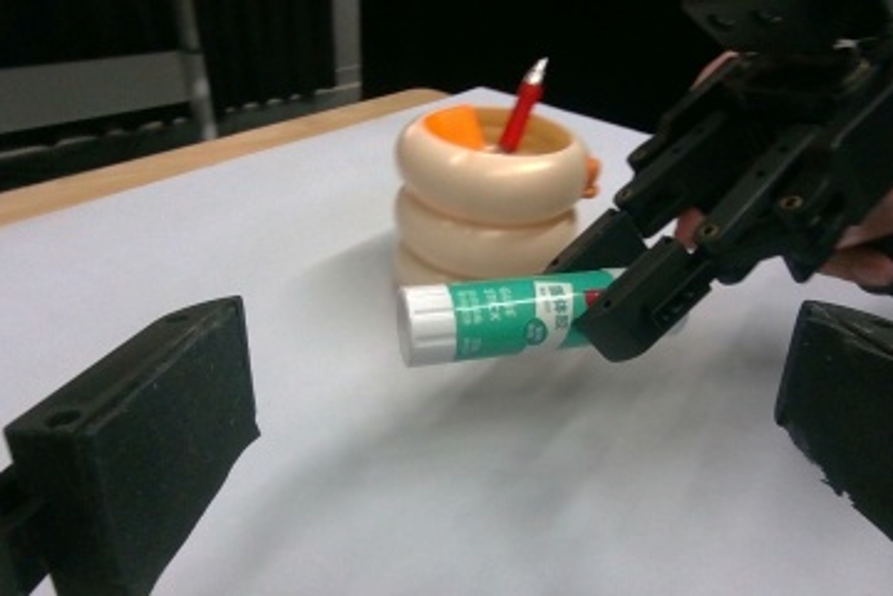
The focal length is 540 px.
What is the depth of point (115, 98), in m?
1.577
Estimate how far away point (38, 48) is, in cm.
149.6
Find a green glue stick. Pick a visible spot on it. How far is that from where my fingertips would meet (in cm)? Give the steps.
Where the fingertips would meet: at (509, 334), depth ≈ 11.4 cm
Green glue stick: at (492, 316), depth ≈ 16.3 cm
Ahead = object depth - fingertip depth = 16.3 - 11.4 = 4.9 cm
Right of the fingertips ≈ -0.1 cm
Down from the fingertips ≈ -0.2 cm
Straight-line distance = √(ahead² + right² + down²) = √(4.9² + (-0.1)² + (-0.2)²) = 4.9 cm
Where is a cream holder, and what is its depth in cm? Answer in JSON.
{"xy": [484, 202], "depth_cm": 25.2}
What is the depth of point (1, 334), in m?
0.263
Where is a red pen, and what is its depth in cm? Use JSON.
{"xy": [532, 88], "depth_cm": 29.8}
